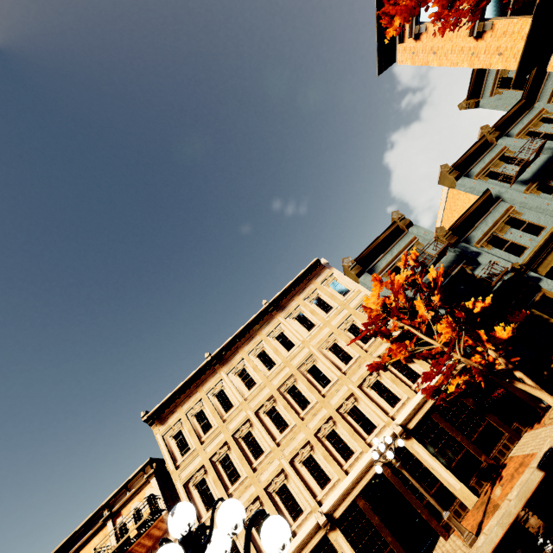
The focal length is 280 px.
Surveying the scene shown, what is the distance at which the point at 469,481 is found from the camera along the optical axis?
11.3 m

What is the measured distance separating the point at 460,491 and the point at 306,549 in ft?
22.2

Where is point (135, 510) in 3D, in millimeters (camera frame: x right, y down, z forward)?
(-7963, 13175, 15586)

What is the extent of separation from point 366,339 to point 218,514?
14.8 m

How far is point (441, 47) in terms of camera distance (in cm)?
1350

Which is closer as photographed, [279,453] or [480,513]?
[480,513]

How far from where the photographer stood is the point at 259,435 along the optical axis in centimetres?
1482

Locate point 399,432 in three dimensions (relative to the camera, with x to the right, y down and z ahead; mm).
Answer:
(5584, 7073, 12539)

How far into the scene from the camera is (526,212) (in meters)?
16.7

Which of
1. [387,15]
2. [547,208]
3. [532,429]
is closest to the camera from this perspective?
[387,15]

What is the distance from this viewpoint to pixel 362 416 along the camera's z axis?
13.8m

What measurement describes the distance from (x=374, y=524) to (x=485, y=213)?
18.1m

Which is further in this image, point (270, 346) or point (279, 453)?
point (270, 346)

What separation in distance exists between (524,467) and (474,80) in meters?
27.8

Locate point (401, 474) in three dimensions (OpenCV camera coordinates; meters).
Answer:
(5.44, 8.65, 12.05)

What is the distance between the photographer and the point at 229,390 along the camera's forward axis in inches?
658

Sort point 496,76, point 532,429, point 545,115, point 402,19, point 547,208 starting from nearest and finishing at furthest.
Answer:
point 402,19 → point 532,429 → point 547,208 → point 545,115 → point 496,76

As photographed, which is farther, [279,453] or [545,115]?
[545,115]

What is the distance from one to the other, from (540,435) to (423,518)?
6128 millimetres

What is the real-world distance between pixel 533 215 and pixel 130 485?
28.8m

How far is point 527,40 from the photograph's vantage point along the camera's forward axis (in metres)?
10.9

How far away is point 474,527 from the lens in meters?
9.29

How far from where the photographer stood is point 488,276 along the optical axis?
1528 centimetres
